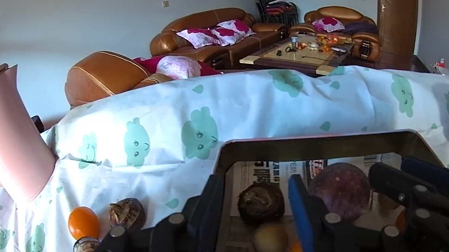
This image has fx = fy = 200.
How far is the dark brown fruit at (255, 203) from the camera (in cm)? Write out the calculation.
Actual size ≈ 3.8 cm
Endpoints: (237, 209), (283, 196)
Apparent size = √((283 - 237)² + (209 - 196)²) = 48 px
Distance from the camera = focal length · actual size / apparent size = 200 · 3.8 / 48 = 15.8 cm
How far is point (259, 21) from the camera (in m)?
3.844
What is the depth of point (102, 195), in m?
0.182
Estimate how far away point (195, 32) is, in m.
2.096
